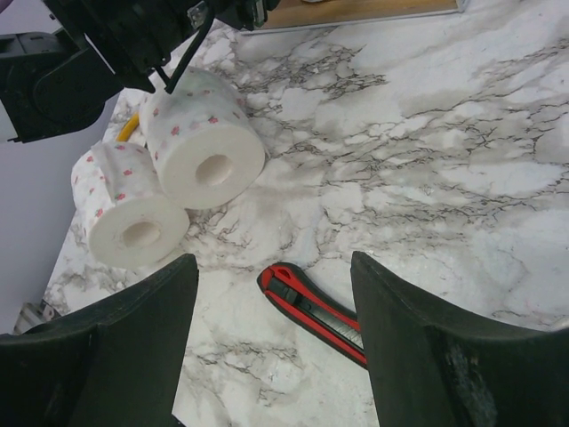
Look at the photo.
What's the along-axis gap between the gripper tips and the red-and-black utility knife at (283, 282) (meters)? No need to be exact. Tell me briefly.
Approx. 0.07 metres.
